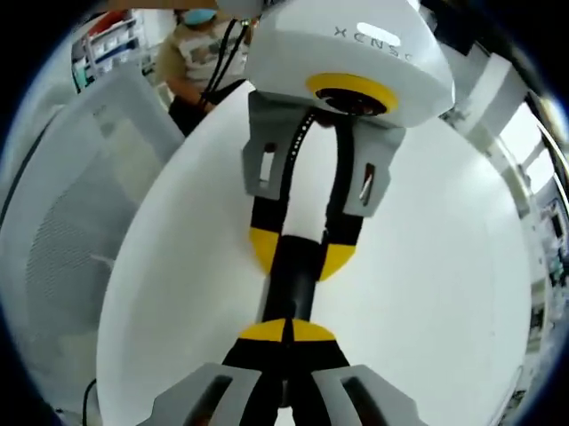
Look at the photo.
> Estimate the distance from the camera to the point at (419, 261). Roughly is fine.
7 inches
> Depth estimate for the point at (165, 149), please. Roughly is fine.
9 inches
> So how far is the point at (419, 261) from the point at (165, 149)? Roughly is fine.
15 inches
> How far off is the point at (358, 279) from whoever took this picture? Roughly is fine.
7 inches
